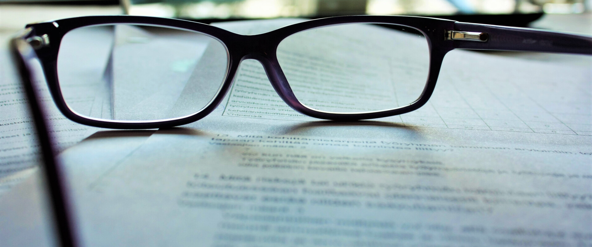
Depth reading at the eyeglass left lens located at (139, 72)? Round it. -> About 15 cm.
How do pixel (302, 198) and the nose bridge compare, which is closer to the camera? -> Pixel (302, 198).
Which of the two, pixel (249, 174) or the eyeglass hinge located at (466, 36), is further from the camera? -> The eyeglass hinge located at (466, 36).
